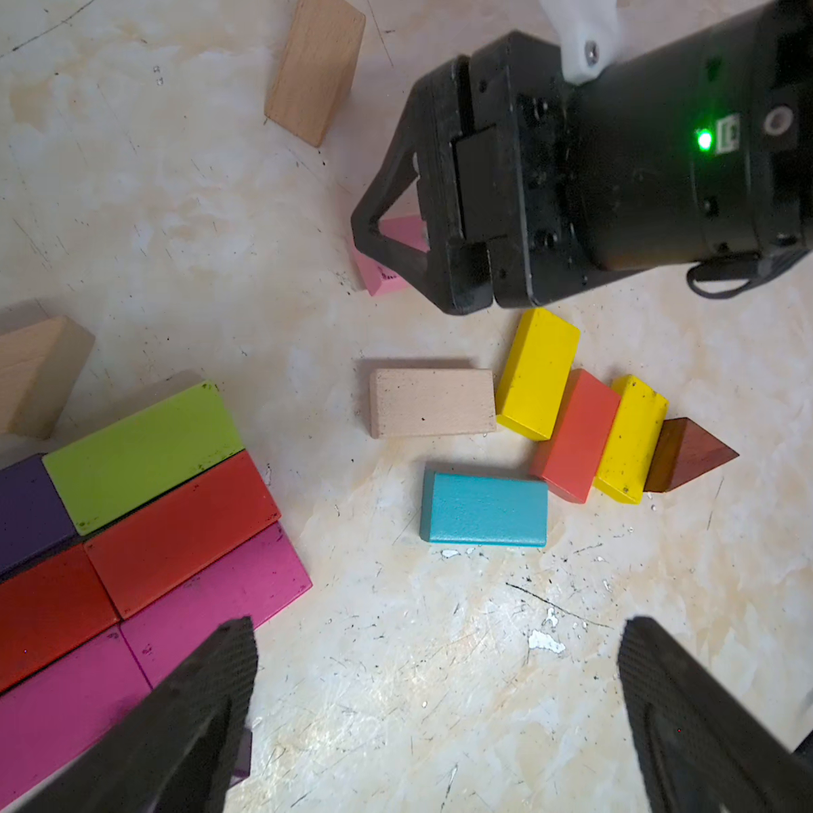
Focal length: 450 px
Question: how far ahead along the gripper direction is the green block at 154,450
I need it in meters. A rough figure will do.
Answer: 0.08 meters

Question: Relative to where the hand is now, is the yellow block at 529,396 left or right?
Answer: right

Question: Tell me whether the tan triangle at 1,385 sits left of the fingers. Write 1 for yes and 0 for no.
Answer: 1

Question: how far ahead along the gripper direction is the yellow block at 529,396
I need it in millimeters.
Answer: 141 millimeters

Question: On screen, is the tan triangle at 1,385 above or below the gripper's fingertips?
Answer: above

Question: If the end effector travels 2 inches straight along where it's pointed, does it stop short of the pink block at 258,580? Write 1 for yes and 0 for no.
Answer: 1

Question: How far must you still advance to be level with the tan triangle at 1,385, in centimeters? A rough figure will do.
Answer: 7 centimeters

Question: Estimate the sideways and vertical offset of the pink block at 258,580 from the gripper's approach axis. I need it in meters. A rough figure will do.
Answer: 0.07 meters left and 0.05 meters down

